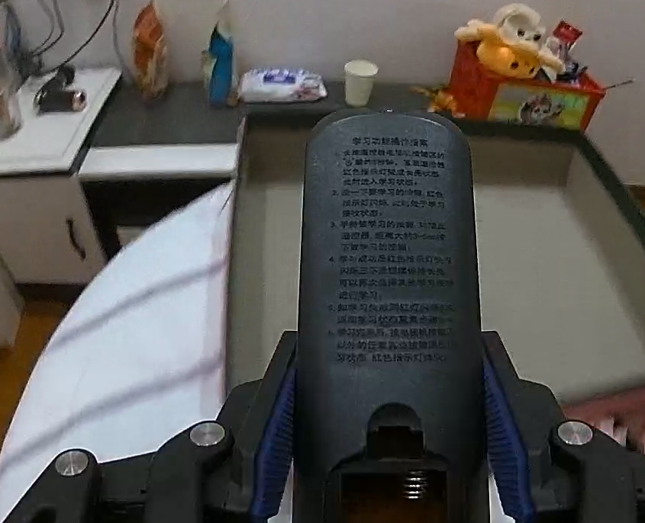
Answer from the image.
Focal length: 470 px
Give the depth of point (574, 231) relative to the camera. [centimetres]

It's about 34.4cm away.

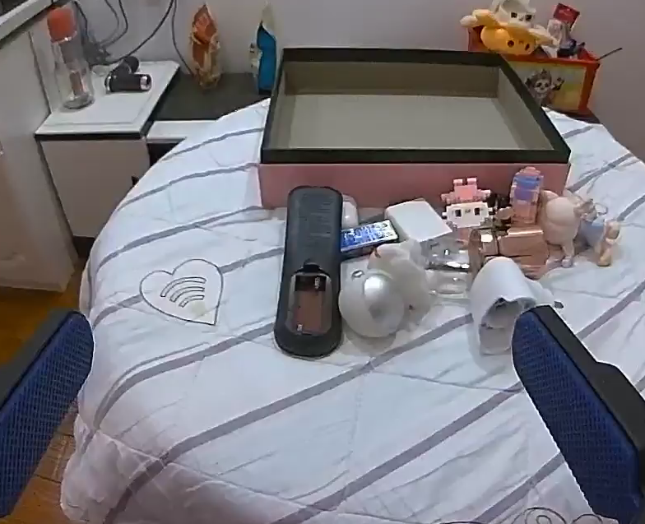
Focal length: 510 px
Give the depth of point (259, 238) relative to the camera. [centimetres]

It's about 42.2cm away.

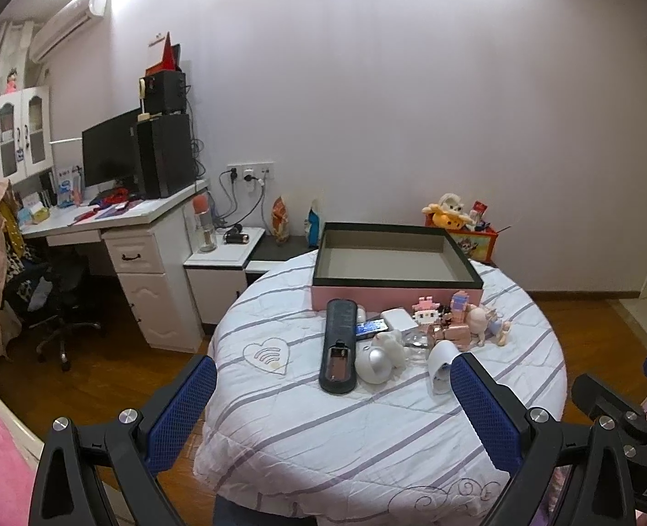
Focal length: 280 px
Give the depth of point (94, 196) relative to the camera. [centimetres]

It's about 135.9cm away.

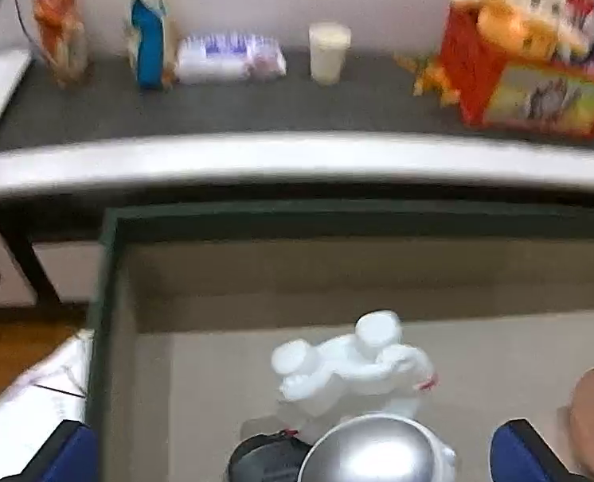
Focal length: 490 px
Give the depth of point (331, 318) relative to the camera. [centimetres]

It's about 20.9cm away.

